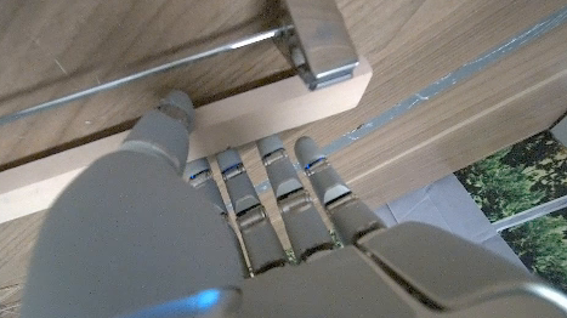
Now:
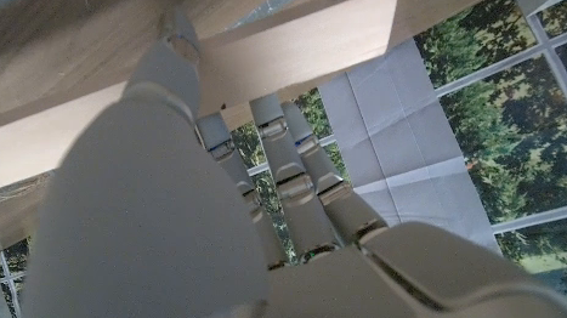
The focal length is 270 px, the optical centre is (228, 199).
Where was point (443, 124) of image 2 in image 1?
[514, 261]
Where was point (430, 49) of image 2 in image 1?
[475, 184]
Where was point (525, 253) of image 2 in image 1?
out of view
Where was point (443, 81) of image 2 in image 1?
[500, 215]
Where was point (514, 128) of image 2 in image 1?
out of view
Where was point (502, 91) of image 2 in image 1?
out of view
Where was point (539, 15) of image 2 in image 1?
out of view
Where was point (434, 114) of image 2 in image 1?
[498, 249]
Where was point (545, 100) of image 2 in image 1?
out of view
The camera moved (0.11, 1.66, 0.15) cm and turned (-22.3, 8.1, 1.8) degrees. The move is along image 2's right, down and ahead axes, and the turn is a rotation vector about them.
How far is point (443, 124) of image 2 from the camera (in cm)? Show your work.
In image 1: (514, 261)
Lens distortion: small, but non-square pixels can throw off triangulation
Depth: about 40.7 cm
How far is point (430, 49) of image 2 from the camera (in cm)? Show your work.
In image 1: (475, 184)
Lens distortion: small, but non-square pixels can throw off triangulation
Depth: about 41.2 cm
